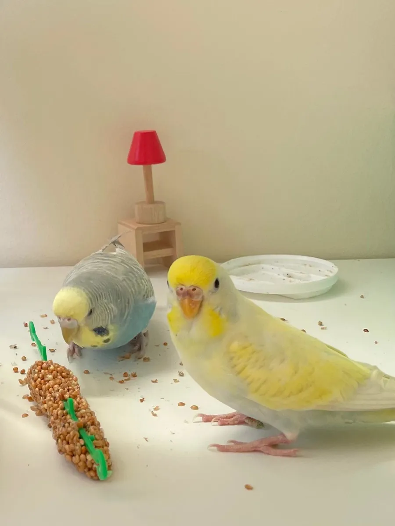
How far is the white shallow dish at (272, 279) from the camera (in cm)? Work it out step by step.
Endpoints: (221, 265), (337, 274)
Physical size ≈ 9.4 cm
Size in the image = √((337 − 221)² + (274 − 265)²) = 116 px
Focal length ≈ 450 px
Distance = focal length × physical size / size in the image = 450 × 9.4 / 116 = 36.5 cm
